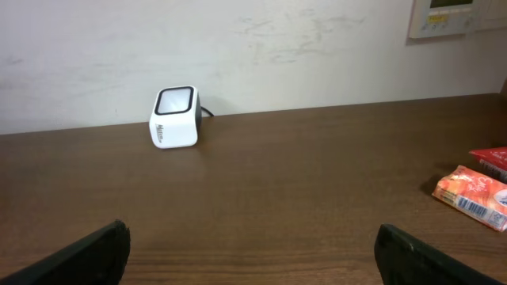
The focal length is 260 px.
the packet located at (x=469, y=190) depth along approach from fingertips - 18.0 centimeters
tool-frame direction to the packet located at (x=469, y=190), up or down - Down
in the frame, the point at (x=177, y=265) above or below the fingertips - Below
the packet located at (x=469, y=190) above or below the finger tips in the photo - Above
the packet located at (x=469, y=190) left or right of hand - Right
